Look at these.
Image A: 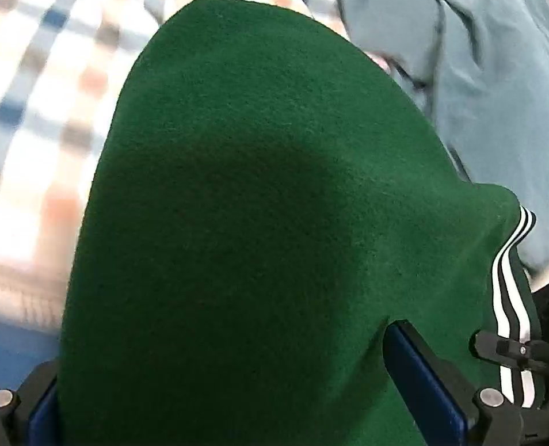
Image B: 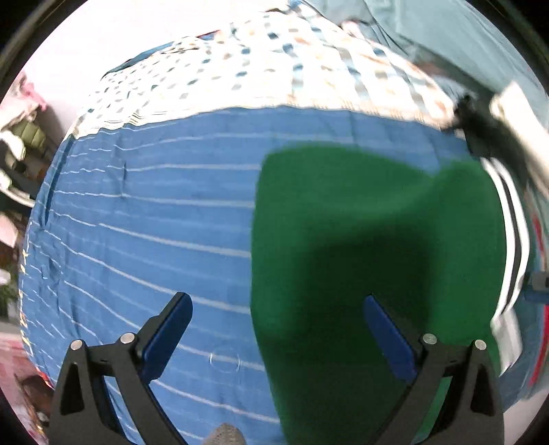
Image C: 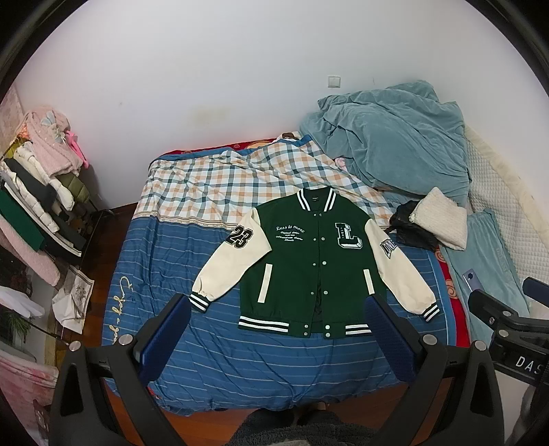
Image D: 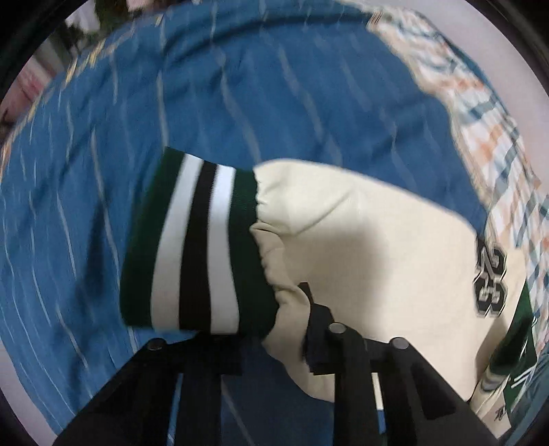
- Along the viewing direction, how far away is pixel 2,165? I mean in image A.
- ~8.3 inches
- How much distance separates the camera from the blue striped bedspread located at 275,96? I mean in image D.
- ~5.0 inches
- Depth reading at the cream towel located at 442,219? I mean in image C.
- ~27.3 inches
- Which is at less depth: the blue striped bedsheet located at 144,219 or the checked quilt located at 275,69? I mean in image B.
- the blue striped bedsheet
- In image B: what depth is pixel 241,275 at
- ~9.6 inches
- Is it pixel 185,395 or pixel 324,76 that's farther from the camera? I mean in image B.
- pixel 324,76
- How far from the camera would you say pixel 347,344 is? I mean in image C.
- ~22.4 inches
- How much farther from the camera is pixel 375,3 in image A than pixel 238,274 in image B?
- 7.9 inches
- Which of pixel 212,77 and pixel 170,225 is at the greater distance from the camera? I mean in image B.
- pixel 212,77
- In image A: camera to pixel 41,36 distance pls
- ~10.2 inches
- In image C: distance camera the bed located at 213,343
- ~23.2 inches
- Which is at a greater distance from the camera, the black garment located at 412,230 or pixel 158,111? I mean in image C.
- pixel 158,111
